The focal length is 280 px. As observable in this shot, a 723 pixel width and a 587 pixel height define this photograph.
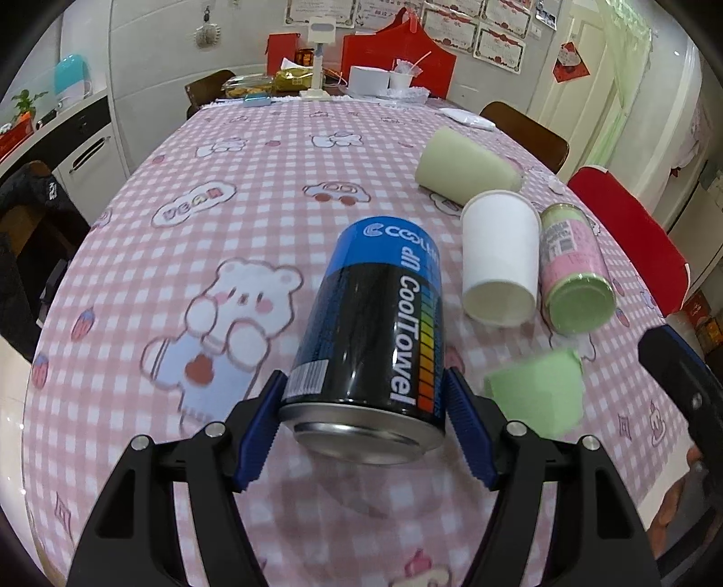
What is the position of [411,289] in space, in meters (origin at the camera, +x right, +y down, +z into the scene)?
(0.019, -0.005, 0.112)

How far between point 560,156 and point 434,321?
0.844m

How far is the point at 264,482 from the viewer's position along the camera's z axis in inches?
4.40

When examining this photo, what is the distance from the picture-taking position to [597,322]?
0.561ft

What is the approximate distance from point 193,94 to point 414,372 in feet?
2.546

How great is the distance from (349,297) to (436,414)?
0.178 feet

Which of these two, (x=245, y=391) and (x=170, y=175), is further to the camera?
(x=170, y=175)

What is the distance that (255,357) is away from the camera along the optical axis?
153 millimetres

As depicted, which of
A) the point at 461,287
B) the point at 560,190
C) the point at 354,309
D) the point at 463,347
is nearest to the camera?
the point at 354,309

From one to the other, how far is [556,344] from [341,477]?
7.61 inches

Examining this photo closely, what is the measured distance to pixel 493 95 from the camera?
979 millimetres

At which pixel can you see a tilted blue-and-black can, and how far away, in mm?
[375,325], 98 mm

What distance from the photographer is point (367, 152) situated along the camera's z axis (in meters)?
0.344

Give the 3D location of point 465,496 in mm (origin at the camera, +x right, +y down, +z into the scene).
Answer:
(56, 107, 118)

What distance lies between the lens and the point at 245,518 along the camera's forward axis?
0.097 meters

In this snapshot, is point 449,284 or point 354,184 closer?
point 449,284

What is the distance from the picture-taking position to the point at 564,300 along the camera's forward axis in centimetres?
17.5

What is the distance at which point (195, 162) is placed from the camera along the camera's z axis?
0.292 meters
